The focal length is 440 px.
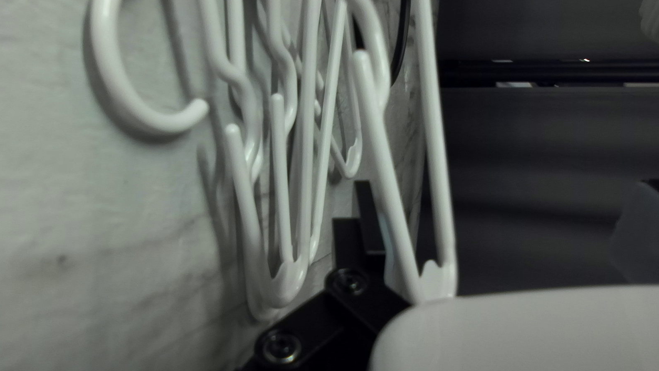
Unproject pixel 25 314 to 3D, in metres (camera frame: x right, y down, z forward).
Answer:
(-0.062, 0.026, 0.088)

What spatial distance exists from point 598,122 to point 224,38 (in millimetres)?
703

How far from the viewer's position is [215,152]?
14.8 cm

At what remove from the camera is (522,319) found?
73 mm

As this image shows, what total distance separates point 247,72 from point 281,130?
25 mm

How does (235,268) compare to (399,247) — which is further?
(235,268)

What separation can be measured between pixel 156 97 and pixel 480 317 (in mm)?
95

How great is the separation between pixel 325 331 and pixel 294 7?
153mm

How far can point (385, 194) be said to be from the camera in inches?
4.70

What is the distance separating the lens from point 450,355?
0.07 metres

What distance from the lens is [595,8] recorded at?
26.98 inches

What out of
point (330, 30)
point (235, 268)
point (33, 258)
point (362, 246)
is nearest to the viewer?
point (33, 258)

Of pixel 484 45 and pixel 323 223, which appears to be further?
pixel 484 45

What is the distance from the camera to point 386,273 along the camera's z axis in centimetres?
11.3

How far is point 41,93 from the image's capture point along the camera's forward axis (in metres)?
0.09

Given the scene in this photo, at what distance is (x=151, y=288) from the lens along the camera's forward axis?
124 millimetres

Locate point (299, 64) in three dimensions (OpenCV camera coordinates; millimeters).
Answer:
(-13, -53, 197)

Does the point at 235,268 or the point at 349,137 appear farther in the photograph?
the point at 349,137

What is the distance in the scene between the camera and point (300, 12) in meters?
0.21

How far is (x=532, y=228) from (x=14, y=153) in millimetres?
765

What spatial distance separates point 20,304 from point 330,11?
0.20 m

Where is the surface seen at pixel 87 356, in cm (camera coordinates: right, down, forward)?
(-5.9, 4.2, 10.5)

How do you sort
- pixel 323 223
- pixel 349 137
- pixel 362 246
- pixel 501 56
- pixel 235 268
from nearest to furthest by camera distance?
pixel 362 246 < pixel 235 268 < pixel 323 223 < pixel 349 137 < pixel 501 56
